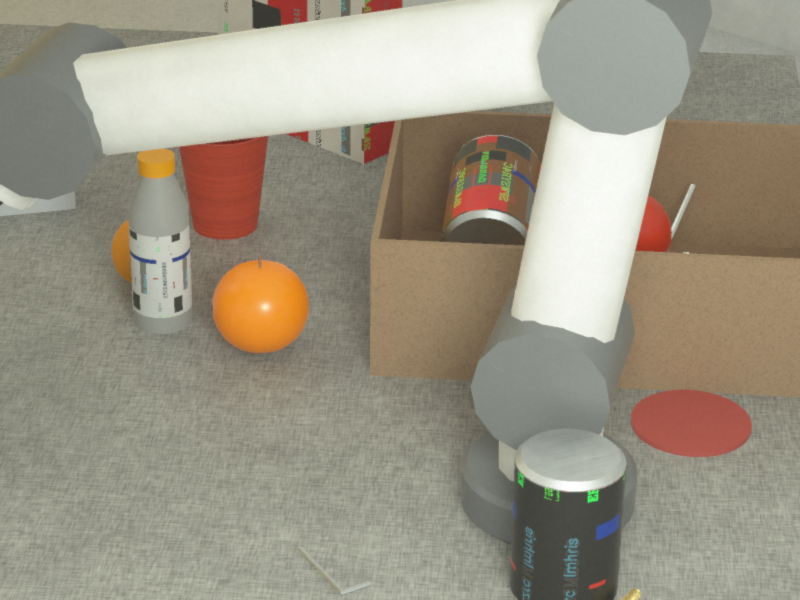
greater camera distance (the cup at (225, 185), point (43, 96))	cup at (225, 185)
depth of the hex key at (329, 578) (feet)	5.0
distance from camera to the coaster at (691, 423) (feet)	5.6
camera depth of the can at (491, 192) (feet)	5.8
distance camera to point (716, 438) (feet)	5.6
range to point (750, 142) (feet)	6.3
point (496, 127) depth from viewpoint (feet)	6.4
